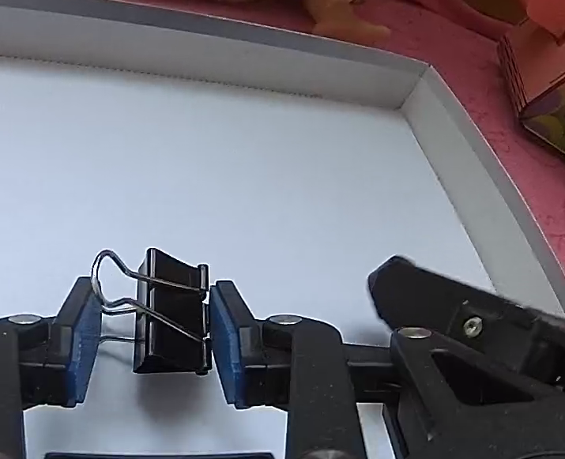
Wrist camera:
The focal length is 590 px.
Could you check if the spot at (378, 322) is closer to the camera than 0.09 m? No
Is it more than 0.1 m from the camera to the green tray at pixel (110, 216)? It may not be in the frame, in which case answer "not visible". not visible
